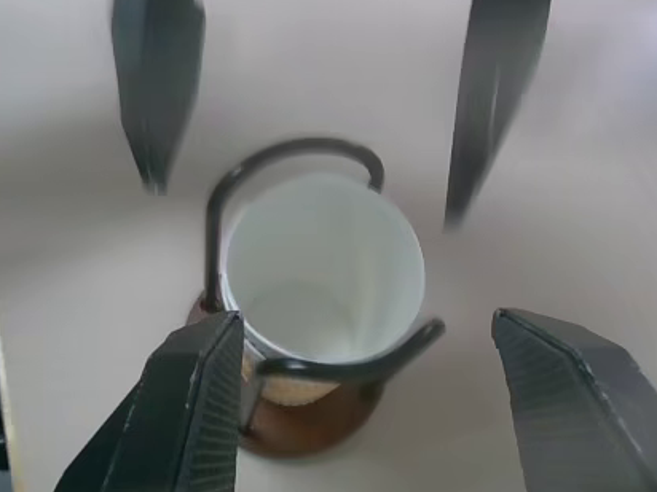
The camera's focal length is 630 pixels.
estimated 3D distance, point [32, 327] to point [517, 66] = 10.4 in
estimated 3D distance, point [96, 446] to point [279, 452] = 9.6 in
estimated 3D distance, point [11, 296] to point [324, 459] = 6.9 in
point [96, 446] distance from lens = 2.5 in
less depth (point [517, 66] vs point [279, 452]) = point [517, 66]
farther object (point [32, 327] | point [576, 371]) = point [32, 327]
